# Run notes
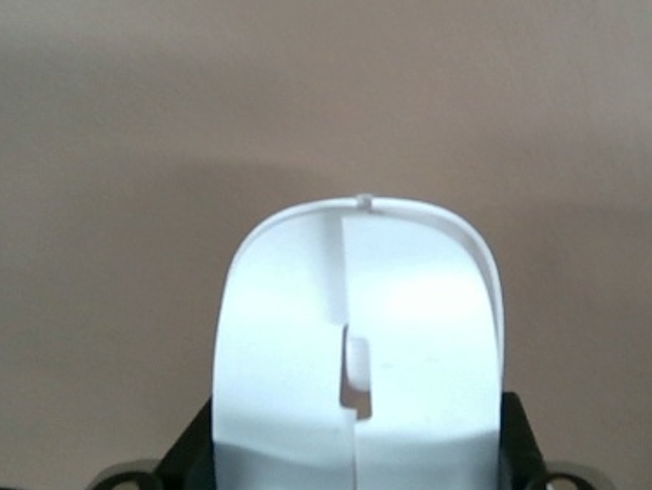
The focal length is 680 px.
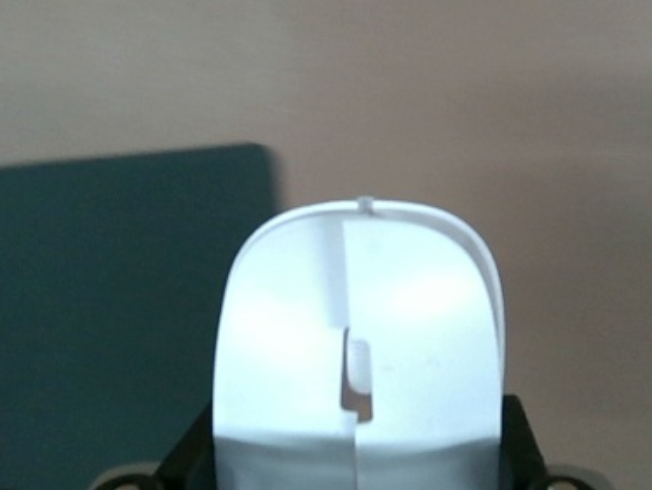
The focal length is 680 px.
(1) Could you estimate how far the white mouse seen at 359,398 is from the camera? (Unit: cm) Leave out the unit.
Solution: 12.8
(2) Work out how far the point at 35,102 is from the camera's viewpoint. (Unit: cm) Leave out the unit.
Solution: 30.5
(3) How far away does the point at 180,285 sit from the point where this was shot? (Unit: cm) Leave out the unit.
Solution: 31.4
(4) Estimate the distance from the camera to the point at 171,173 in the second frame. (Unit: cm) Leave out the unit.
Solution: 30.4
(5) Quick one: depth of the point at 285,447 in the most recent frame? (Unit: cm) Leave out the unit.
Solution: 13.2
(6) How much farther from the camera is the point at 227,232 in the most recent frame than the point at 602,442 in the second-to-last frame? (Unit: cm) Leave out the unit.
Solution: 6.9
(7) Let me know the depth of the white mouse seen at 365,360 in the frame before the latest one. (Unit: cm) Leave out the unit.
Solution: 12.5
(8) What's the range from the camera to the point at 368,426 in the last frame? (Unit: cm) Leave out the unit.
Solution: 12.9
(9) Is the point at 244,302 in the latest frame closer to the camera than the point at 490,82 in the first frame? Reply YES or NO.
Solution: YES.
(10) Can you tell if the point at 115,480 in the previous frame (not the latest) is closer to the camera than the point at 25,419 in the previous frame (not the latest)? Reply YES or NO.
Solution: YES.
